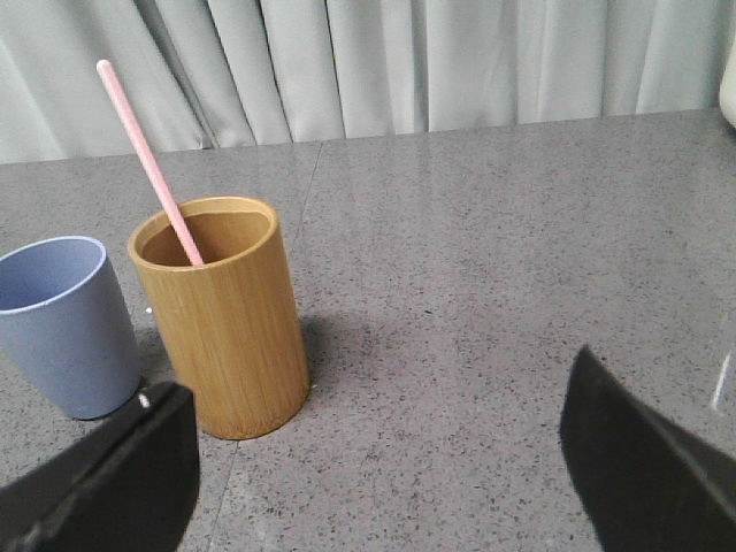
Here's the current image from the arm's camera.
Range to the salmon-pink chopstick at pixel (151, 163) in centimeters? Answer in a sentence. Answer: The distance from the camera to the salmon-pink chopstick at pixel (151, 163) is 32.8 centimetres.
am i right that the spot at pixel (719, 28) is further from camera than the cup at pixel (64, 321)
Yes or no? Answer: Yes
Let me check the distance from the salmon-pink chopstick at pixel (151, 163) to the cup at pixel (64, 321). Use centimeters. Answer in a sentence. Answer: The distance separating the salmon-pink chopstick at pixel (151, 163) and the cup at pixel (64, 321) is roughly 10.3 centimetres.
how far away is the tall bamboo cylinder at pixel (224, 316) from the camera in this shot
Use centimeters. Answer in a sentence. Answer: The tall bamboo cylinder at pixel (224, 316) sits 30.1 centimetres from the camera.
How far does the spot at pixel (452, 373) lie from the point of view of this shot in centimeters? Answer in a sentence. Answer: The picture puts the spot at pixel (452, 373) at a depth of 38.5 centimetres.
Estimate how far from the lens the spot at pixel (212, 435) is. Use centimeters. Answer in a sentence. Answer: The spot at pixel (212, 435) appears at a camera distance of 36.0 centimetres.
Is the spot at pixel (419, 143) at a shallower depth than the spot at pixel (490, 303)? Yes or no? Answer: No
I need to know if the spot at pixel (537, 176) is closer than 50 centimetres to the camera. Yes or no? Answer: No
